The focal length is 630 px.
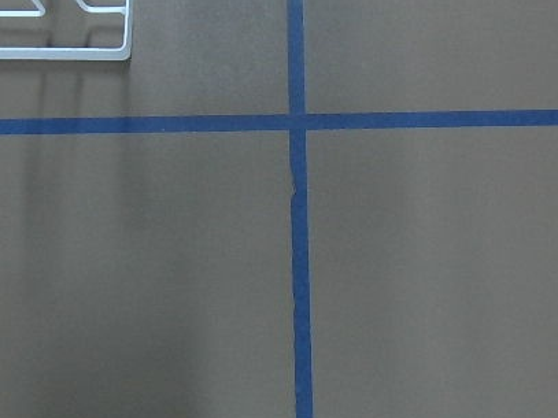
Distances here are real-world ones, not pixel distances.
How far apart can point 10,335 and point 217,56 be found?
205 mm

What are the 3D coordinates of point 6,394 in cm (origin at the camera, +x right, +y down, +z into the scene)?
(-15.5, 10.5, 35.4)

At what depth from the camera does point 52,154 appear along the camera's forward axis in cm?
37.6

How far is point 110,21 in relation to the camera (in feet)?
1.279

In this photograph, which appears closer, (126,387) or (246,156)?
(126,387)

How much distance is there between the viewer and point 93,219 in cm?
37.1

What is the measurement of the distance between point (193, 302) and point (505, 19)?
258mm

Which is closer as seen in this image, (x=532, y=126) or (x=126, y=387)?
(x=126, y=387)

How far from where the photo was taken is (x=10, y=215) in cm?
36.9

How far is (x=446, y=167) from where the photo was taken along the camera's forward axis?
0.384 m

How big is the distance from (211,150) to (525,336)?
8.38 inches

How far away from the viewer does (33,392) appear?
1.163 ft

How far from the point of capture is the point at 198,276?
36.9cm

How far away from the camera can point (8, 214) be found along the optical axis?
1.212 feet

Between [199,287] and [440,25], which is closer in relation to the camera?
[199,287]

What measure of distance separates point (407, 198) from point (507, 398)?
0.127m

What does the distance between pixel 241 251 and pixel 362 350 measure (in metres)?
0.090

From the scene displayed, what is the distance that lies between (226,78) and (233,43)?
0.076 feet

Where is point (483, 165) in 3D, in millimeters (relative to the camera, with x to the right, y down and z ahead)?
(122, -26, 386)

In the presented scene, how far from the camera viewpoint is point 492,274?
37.6 centimetres

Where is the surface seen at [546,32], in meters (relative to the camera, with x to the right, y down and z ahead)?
(0.165, -0.110, 0.400)
